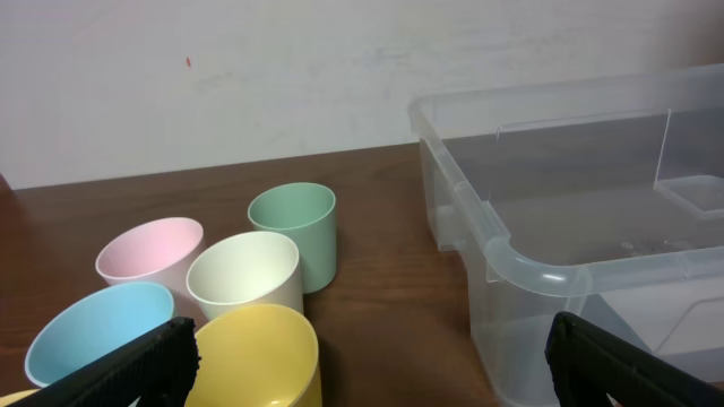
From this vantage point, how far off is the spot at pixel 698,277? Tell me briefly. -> Estimated at 15.2 centimeters.
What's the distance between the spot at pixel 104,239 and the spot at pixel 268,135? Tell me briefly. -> Somewhere around 26.3 centimeters.
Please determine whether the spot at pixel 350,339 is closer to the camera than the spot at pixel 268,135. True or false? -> true
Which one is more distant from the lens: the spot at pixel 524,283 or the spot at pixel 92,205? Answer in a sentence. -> The spot at pixel 92,205 is more distant.
